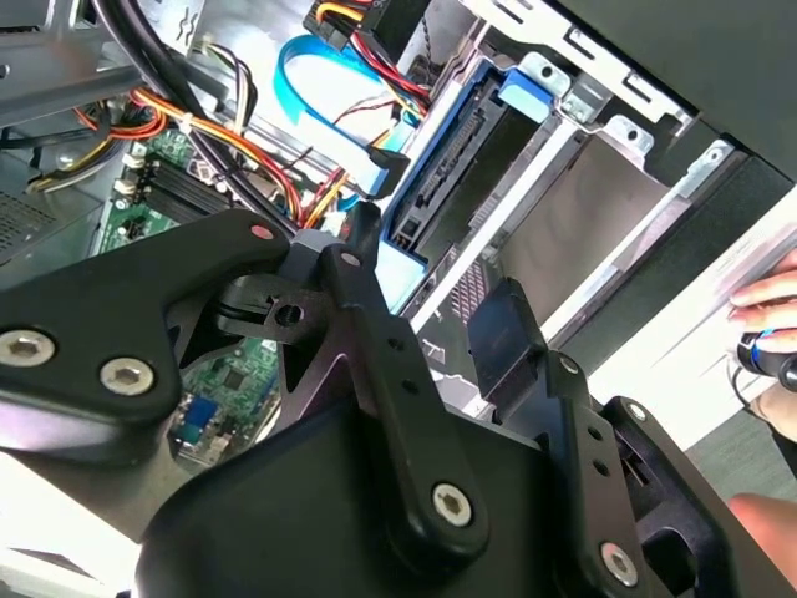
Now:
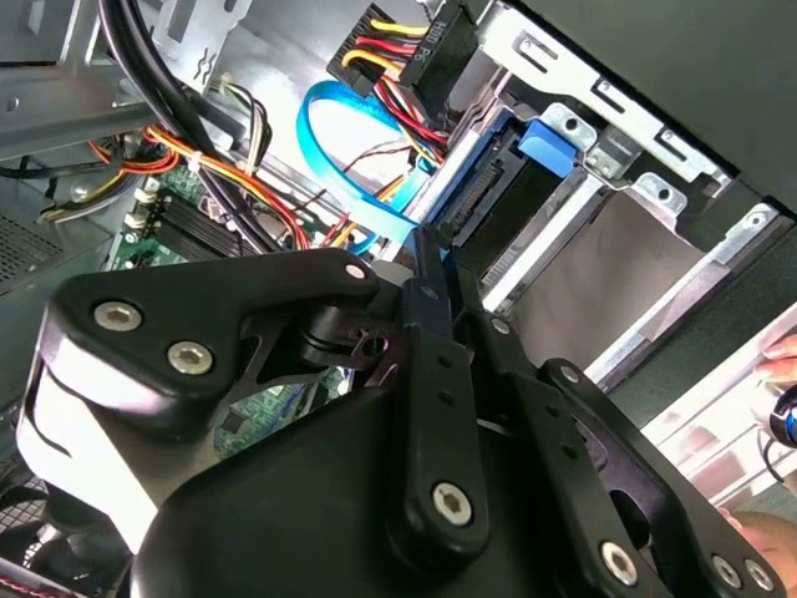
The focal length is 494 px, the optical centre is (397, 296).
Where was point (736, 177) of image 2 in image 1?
[696, 116]
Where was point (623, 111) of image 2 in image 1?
[593, 57]
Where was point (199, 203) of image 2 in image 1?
[188, 166]
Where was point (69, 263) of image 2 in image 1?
[62, 232]
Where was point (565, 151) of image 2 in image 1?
[542, 98]
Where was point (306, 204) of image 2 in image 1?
[294, 163]
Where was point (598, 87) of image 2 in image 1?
[570, 36]
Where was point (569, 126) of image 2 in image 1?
[545, 74]
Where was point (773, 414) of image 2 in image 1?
[741, 343]
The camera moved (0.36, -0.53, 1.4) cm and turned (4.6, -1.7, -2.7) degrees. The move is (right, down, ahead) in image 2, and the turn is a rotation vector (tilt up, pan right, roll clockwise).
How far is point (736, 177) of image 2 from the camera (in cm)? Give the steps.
Same point in image 1: (696, 116)
Lens distortion: small
With the camera's turn undone = (696, 116) rotated by (-4.6, 1.7, 2.7) degrees = (716, 171)
Parallax in x = 716 - 736 = -20 px
Pixels from centre = 716 - 397 = 319 px
Depth = (focal length * move right - pixels from centre * move ahead) / parallax = (494 * 0.36 - 319 * 1.4) / (-20) = (177.84 - 446.6) / (-20) = -268.76 / (-20) = 13.4 cm
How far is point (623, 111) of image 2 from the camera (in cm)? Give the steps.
Same point in image 1: (593, 57)
Lens distortion: small
With the camera's turn undone = (593, 57) rotated by (-4.6, 1.7, 2.7) degrees = (613, 111)
Parallax in x = 613 - 623 = -10 px
Pixels from centre = 613 - 397 = 216 px
Depth = (focal length * move right - pixels from centre * move ahead) / parallax = (494 * 0.36 - 216 * 1.4) / (-10) = (177.84 - 302.4) / (-10) = -124.56 / (-10) = 12.5 cm
